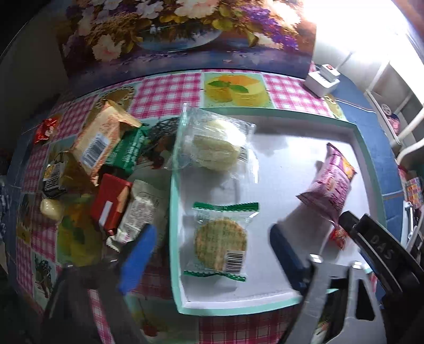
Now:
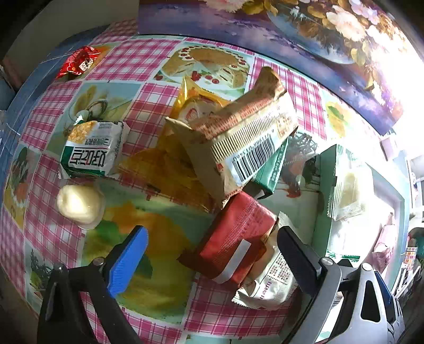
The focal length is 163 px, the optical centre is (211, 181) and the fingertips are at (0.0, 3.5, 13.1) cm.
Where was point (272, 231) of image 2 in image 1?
[128, 193]
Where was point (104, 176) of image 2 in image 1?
[59, 190]
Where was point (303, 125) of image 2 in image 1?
[171, 112]
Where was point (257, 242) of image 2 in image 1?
[115, 201]
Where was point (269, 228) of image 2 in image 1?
[121, 190]
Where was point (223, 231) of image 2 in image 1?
[98, 200]
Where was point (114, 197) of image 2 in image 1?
[68, 201]
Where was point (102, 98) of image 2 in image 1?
[60, 151]
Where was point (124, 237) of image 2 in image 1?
[72, 221]
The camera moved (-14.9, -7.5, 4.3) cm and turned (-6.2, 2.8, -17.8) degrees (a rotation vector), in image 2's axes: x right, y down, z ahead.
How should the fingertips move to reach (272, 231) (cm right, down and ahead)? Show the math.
In image 1: (128, 193)
Lens distortion: too large to triangulate
Estimated depth ≈ 12.0 cm
Right of the camera ≈ 4.9 cm
Down from the camera ≈ 4.0 cm
From the fingertips = (right, down, depth) - fingertips = (4.9, 4.0, 12.0) - (0.0, 3.5, 13.1) = (4.9, 0.5, -1.1) cm
Is that point where the fingertips would close? maybe
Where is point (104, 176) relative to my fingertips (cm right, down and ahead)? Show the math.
In image 1: (59, 190)
Lens distortion: too large to triangulate
Estimated depth ≈ 11.2 cm
Right of the camera ≈ -8.7 cm
Down from the camera ≈ -0.4 cm
From the fingertips = (right, down, depth) - fingertips = (-8.7, -0.4, 11.2) - (0.0, 3.5, 13.1) = (-8.7, -3.9, -1.9) cm
Is that point where the fingertips would close? no
